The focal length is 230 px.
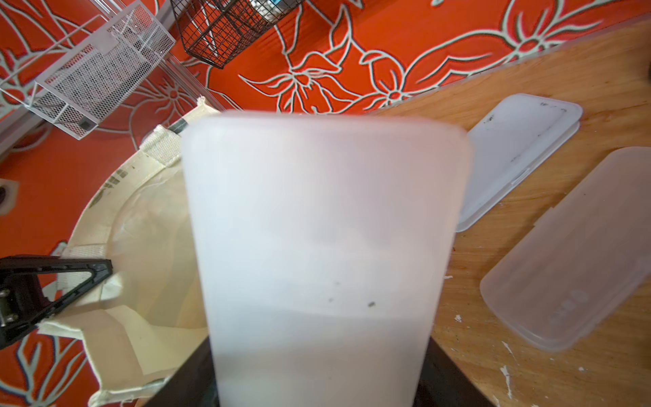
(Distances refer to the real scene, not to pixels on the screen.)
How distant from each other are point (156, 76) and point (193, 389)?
2.543 feet

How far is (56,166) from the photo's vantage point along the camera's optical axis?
0.458m

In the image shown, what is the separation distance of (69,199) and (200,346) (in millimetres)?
615

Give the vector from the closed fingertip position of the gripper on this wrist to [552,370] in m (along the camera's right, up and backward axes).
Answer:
(0.203, -0.089, -0.102)

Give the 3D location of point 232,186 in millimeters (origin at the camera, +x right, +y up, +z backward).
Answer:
(-20, 3, -52)

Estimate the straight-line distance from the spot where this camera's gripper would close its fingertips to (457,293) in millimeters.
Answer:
241

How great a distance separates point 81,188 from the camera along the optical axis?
0.484 metres

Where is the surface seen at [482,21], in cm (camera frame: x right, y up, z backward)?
(28.5, 28.5, -39.4)

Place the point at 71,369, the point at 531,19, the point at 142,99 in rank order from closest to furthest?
the point at 531,19, the point at 71,369, the point at 142,99

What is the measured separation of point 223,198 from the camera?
5.3 centimetres

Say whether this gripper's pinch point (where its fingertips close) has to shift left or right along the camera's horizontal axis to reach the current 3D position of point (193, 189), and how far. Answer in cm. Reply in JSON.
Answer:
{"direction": "left", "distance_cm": 3.0}

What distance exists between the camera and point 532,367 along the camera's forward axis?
20.5 cm

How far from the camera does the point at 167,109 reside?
635 mm

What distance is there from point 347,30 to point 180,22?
0.386 metres

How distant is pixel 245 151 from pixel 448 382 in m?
0.079

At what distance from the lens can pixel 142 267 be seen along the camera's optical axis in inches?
10.36

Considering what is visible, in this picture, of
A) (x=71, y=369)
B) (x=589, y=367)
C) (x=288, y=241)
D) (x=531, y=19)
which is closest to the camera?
(x=288, y=241)

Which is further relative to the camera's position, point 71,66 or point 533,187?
point 71,66

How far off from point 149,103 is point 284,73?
0.367 meters

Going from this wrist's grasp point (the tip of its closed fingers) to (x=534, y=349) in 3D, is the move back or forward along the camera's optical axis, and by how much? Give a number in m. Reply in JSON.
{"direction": "forward", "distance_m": 0.114}

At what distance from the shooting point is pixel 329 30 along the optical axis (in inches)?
18.52

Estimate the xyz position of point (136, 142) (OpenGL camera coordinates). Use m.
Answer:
(-0.456, 0.129, -0.570)

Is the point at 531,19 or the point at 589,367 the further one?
the point at 531,19

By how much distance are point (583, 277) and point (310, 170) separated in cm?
29.2

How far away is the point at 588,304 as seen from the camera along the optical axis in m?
0.194

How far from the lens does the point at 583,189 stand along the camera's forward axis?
23.6 centimetres

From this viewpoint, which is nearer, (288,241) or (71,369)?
(288,241)
